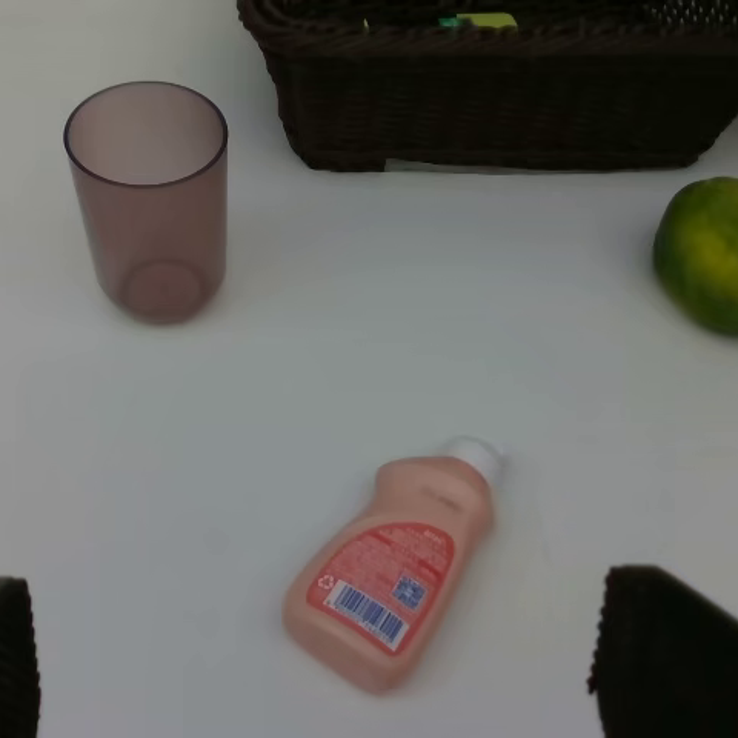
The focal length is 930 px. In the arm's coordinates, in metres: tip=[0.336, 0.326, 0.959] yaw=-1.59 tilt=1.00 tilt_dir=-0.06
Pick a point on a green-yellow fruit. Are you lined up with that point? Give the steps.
Green-yellow fruit: pixel (714, 245)
Going straight down, the gripper lands: below the image
Gap right in the image ≈ 0.216 m
Gap up in the image ≈ 0.259 m
Image right, in the arm's axes = (cos(yaw), sin(yaw)) = (cos(-1.59), sin(-1.59)) = (-0.019, -1.000)
Image up, in the arm's axes = (-sin(yaw), cos(yaw)) = (1.000, -0.019)
Move = gap right · image right + gap up · image up = 0.216 · (-0.019, -1.000) + 0.259 · (1.000, -0.019) = (0.255, -0.221) m
Target = tip + move = (0.336, 0.326) + (0.255, -0.221) = (0.591, 0.105) m
Distance to move = √(0.255² + (-0.221)²) = 0.337 m
Lined up (within 0.02 m)? 0.337 ≥ 0.02, so no
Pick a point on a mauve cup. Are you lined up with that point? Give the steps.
Mauve cup: pixel (146, 142)
Going straight down, the gripper lands: below the image
Gap right in the image ≈ -0.055 m
Gap up in the image ≈ 0.292 m
Image right, in the arm's axes = (cos(yaw), sin(yaw)) = (cos(-1.59), sin(-1.59)) = (-0.019, -1.000)
Image up, in the arm's axes = (-sin(yaw), cos(yaw)) = (1.000, -0.019)
Move = gap right · image right + gap up · image up = -0.055 · (-0.019, -1.000) + 0.292 · (1.000, -0.019) = (0.293, 0.049) m
Target = tip + move = (0.336, 0.326) + (0.293, 0.049) = (0.629, 0.375) m
Distance to move = √(0.293² + 0.049²) = 0.297 m
Lined up (within 0.02 m)? 0.297 ≥ 0.02, so no
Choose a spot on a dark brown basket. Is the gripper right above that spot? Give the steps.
Dark brown basket: pixel (597, 85)
Going straight down, the gripper lands: below the image
Gap right in the image ≈ 0.167 m
Gap up in the image ≈ 0.342 m
Image right, in the arm's axes = (cos(yaw), sin(yaw)) = (cos(-1.59), sin(-1.59)) = (-0.019, -1.000)
Image up, in the arm's axes = (-sin(yaw), cos(yaw)) = (1.000, -0.019)
Move = gap right · image right + gap up · image up = 0.167 · (-0.019, -1.000) + 0.342 · (1.000, -0.019) = (0.339, -0.173) m
Target = tip + move = (0.336, 0.326) + (0.339, -0.173) = (0.675, 0.153) m
Distance to move = √(0.339² + (-0.173)²) = 0.381 m
Lined up (within 0.02 m)? 0.381 ≥ 0.02, so no
